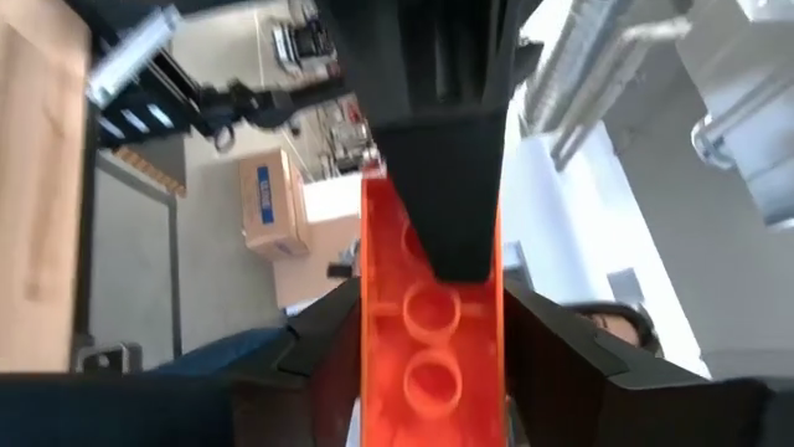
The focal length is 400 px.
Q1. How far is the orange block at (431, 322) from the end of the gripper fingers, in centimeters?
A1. 1.6 cm away.

